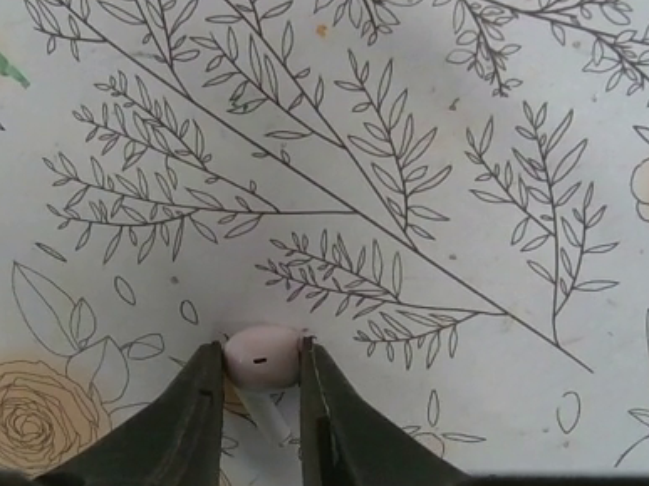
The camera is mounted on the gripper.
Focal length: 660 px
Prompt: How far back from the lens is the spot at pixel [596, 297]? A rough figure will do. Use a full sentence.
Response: In camera coordinates, the spot at pixel [596, 297] has a depth of 0.15 metres.

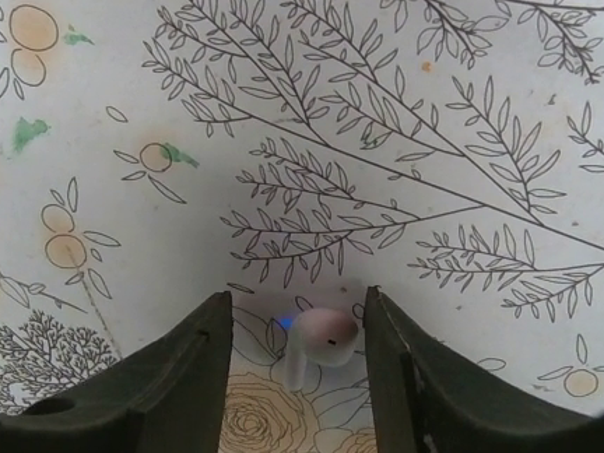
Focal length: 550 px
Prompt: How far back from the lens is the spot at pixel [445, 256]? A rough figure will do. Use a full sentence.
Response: In camera coordinates, the spot at pixel [445, 256] has a depth of 0.14 metres.

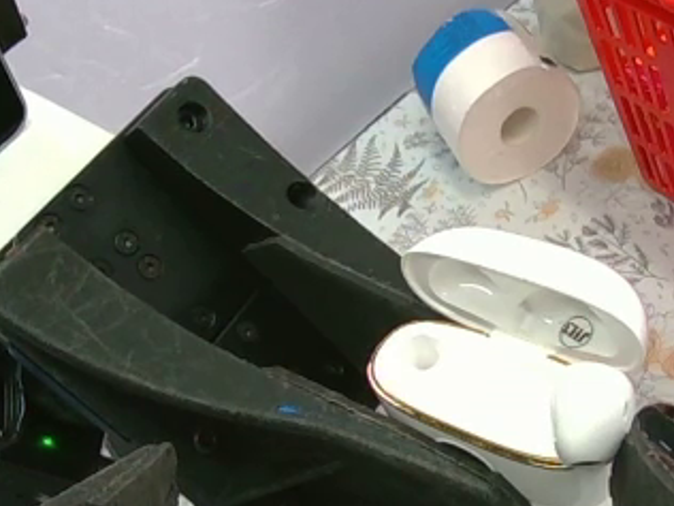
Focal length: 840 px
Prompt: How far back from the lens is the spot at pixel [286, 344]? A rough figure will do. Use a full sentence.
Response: In camera coordinates, the spot at pixel [286, 344] has a depth of 0.23 metres.

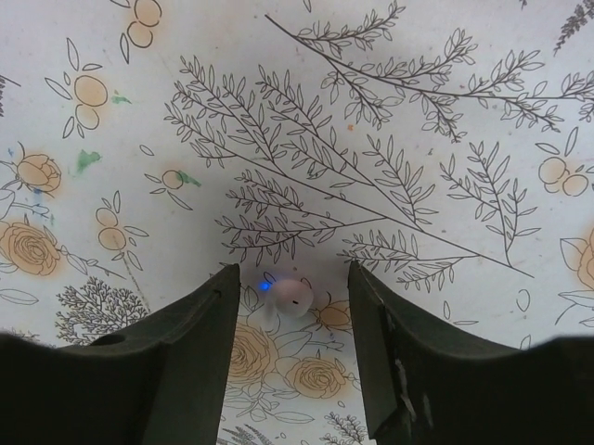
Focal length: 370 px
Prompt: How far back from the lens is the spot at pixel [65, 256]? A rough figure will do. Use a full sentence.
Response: In camera coordinates, the spot at pixel [65, 256] has a depth of 0.16 metres.

